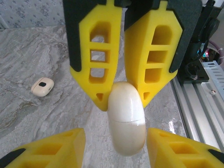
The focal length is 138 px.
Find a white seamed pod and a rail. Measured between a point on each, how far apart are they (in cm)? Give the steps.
White seamed pod: at (126, 119), depth ~ 7.3 cm
Rail: at (203, 105), depth ~ 29.2 cm
Offset across the image ~ 19.1 cm
Depth offset = 29.2 - 7.3 = 21.9 cm
Distance = sqrt(offset across the image**2 + depth offset**2) = sqrt(19.1**2 + 21.9**2) = 29.1 cm
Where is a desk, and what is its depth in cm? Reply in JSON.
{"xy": [42, 49], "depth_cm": 47.2}
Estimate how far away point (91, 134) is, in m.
0.272
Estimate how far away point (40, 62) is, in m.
0.428
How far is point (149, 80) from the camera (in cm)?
9.2
